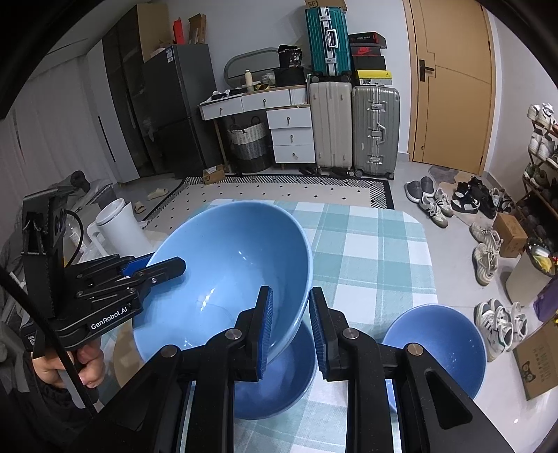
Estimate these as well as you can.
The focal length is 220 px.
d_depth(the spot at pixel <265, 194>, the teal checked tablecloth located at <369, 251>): 125.4 cm
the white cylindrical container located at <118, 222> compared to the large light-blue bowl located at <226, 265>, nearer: the large light-blue bowl
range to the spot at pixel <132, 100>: 169.0 cm
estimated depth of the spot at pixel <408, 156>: 212.4 cm
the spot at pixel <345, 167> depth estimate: 180.9 cm
